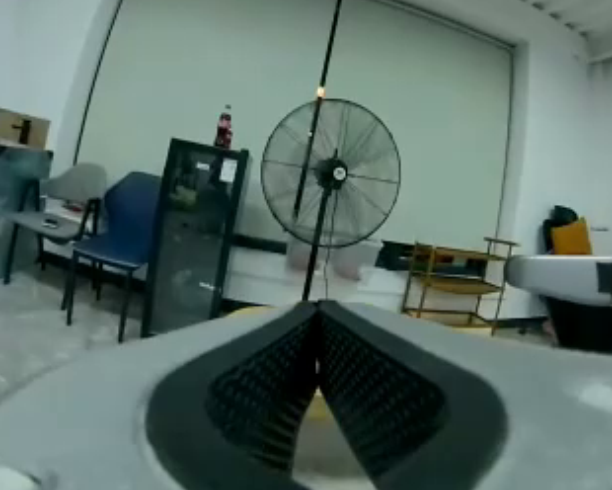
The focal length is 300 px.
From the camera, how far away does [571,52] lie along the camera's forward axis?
187.3cm

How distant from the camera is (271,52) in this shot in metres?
1.853

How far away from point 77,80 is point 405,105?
248.2 cm

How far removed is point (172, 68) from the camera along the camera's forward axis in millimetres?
1803

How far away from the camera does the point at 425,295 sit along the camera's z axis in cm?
198.4

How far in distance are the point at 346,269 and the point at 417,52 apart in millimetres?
1805

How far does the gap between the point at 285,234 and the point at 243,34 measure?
1526 millimetres

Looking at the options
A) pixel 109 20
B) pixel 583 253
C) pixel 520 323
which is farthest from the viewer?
pixel 520 323

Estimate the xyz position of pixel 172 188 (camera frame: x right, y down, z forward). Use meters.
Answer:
(-0.629, -0.242, 1.332)

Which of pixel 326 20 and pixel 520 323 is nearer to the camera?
pixel 326 20

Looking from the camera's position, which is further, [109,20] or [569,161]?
[569,161]

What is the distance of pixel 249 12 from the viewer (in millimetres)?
1753

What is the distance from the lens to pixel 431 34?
194.5 cm

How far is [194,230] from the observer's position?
4.567 feet

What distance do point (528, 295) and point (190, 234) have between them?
2.772m

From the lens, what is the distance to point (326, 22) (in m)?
1.835

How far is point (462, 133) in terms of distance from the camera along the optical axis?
216.6cm

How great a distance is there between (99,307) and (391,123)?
2335 millimetres

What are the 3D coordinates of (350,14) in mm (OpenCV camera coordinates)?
(348, -1765, 1841)

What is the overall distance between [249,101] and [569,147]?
2.920 meters

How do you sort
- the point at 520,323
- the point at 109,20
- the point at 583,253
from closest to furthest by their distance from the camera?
the point at 109,20, the point at 583,253, the point at 520,323

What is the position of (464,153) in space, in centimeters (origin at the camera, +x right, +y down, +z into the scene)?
(132.8, -70.6, 220.5)

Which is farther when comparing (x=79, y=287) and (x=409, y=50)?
(x=409, y=50)
